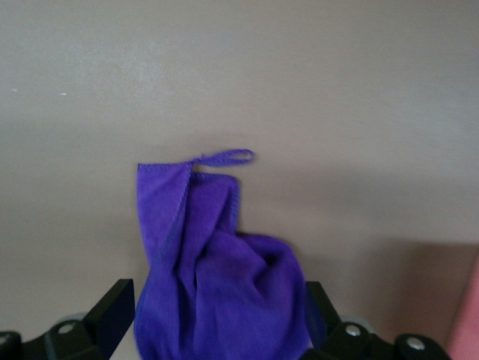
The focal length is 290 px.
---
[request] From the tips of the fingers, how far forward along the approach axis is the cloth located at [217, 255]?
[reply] About 0.062 meters, forward only.
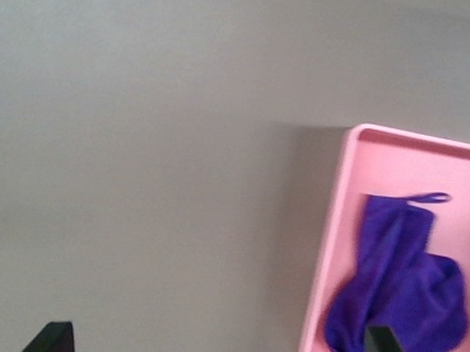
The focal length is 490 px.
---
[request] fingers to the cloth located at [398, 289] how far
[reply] Something like 0.450 meters.
